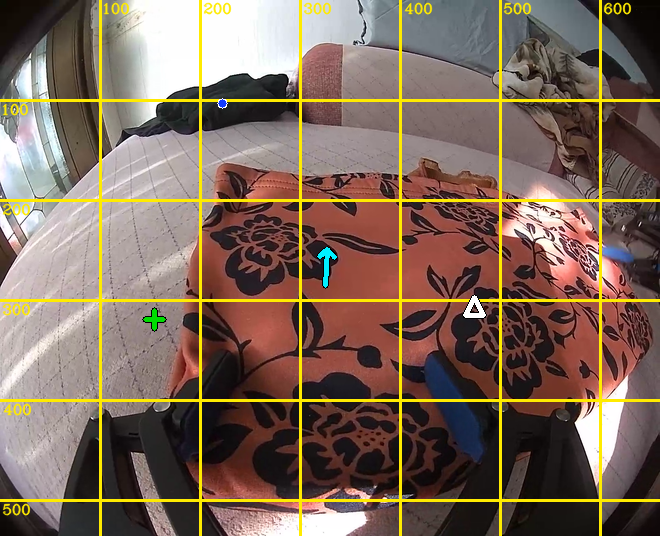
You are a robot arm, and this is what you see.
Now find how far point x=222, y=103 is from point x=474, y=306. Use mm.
approx. 503 mm
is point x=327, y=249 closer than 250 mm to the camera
yep
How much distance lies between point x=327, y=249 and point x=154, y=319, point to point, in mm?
approx. 121 mm
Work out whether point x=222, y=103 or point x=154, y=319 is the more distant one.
point x=222, y=103
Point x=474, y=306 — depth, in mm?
approx. 126 mm
